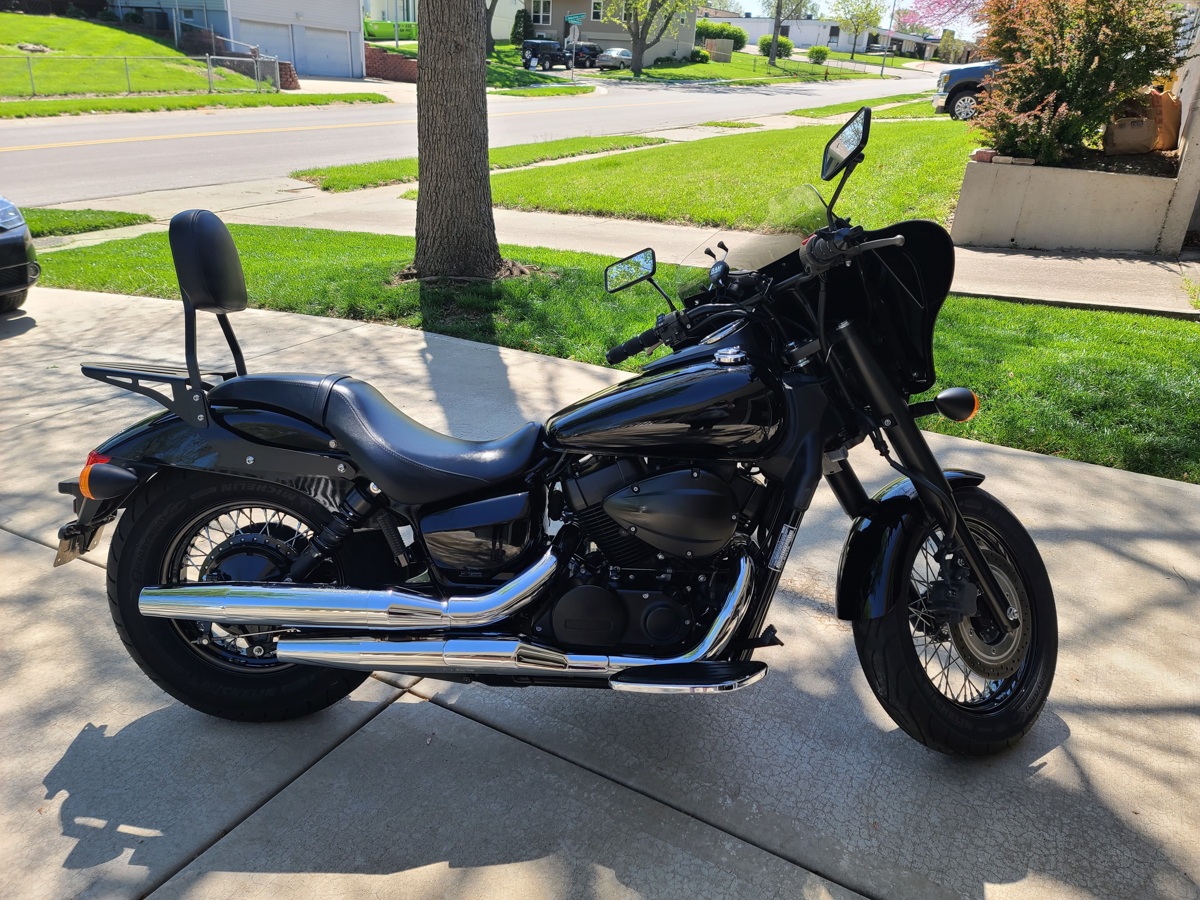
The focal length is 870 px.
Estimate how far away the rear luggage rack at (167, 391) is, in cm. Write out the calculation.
Edge pixels: (81, 364), (236, 375)
Physical size ≈ 33.9 cm
Apparent size = √((236 − 81)² + (375 − 364)²) = 155 px
Depth = focal length × physical size ÷ apparent size = 870 × 33.9 ÷ 155 = 190.3 cm
